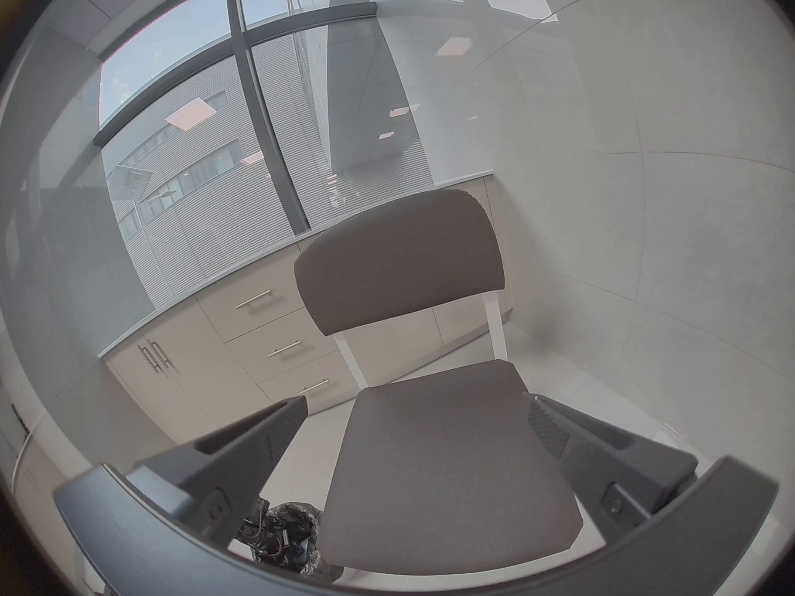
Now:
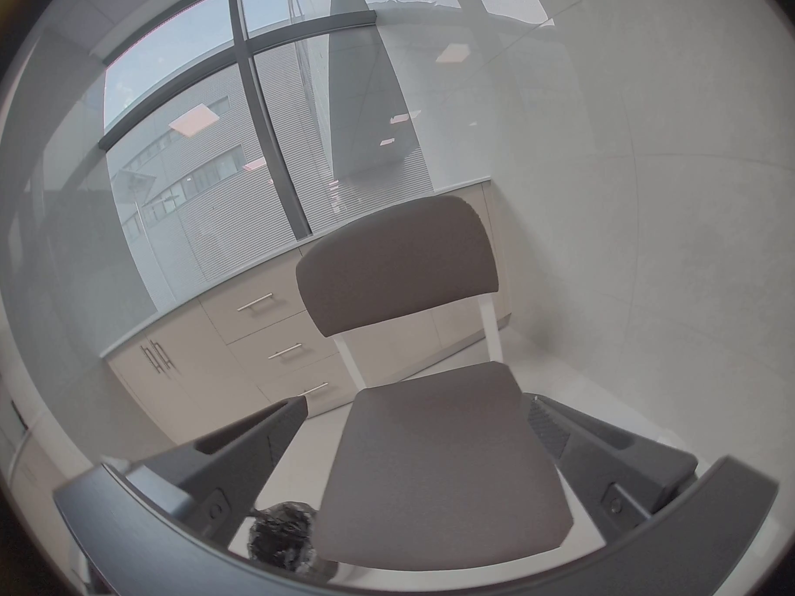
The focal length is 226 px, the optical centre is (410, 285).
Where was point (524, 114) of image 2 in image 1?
[528, 107]
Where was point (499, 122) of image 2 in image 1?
[501, 115]
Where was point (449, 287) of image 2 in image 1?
[454, 284]
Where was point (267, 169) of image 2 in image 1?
[265, 163]
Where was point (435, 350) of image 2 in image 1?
[436, 346]
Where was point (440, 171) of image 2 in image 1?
[440, 165]
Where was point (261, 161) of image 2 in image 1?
[259, 156]
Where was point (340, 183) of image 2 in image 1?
[339, 177]
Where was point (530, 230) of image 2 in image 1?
[533, 225]
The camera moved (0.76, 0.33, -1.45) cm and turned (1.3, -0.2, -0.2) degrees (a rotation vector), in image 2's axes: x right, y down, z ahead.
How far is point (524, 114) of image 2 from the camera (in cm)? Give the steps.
In image 1: (528, 107)
Lens distortion: too large to triangulate
Depth ≈ 55.9 cm
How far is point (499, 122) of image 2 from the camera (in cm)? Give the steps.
In image 1: (501, 115)
Lens distortion: too large to triangulate
Depth ≈ 66.9 cm
